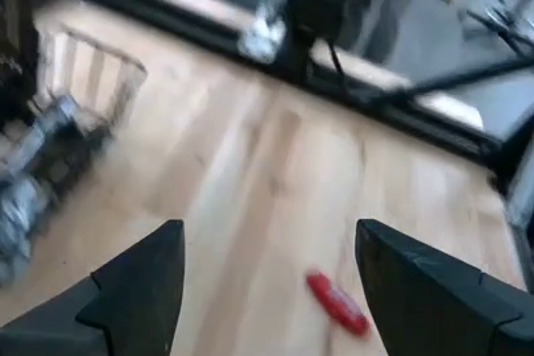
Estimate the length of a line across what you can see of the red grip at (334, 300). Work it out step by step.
Real size ≈ 7.5 cm
Edge pixels: (308, 274), (366, 333)
Apparent size = √((366 − 308)² + (333 − 274)²) = 83 px
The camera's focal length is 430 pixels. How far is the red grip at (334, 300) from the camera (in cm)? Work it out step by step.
Distance from the camera = focal length × real size / apparent size = 430 × 7.5 / 83 = 38.9 cm
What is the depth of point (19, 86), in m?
0.412
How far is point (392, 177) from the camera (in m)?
0.587
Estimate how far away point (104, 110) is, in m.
0.516
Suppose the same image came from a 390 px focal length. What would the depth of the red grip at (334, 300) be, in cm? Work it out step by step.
Distance from the camera = focal length × real size / apparent size = 390 × 7.5 / 83 = 35.2 cm
